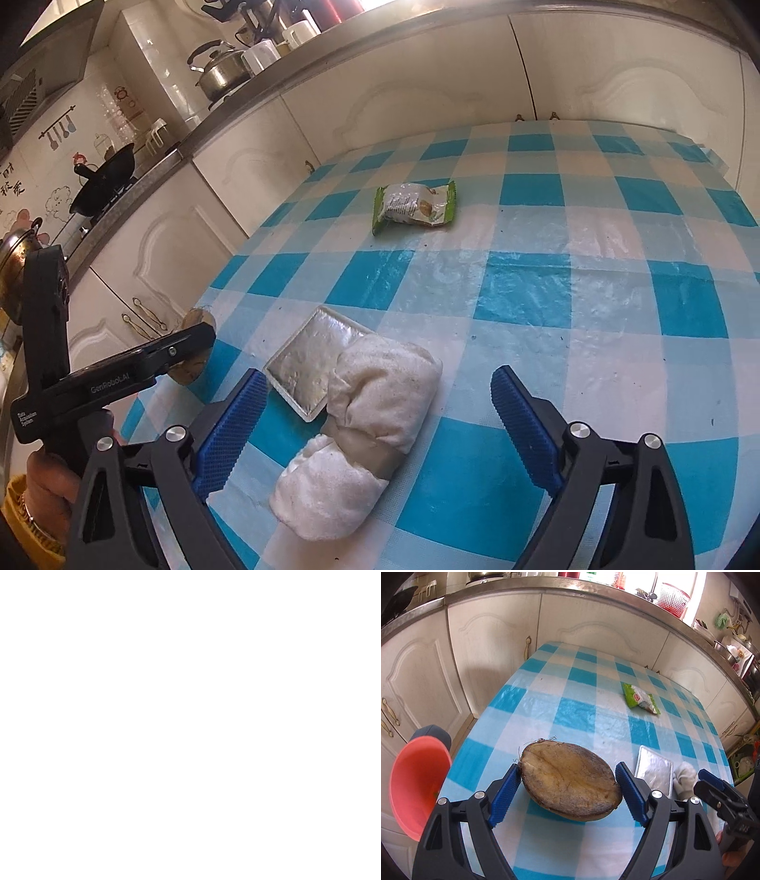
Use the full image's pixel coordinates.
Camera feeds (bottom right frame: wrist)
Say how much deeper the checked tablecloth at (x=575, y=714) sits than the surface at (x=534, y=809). It's 0.089 m farther away.
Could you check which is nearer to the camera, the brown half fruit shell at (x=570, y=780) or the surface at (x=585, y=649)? The closer one is the brown half fruit shell at (x=570, y=780).
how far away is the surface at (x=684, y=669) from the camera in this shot Roughly 0.377 m from the viewpoint.
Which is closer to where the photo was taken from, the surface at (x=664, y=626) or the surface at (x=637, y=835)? The surface at (x=637, y=835) is nearer.
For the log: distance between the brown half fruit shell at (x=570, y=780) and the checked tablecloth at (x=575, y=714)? Roughly 0.119 m.
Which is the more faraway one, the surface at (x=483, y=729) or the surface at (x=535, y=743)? Probably the surface at (x=483, y=729).
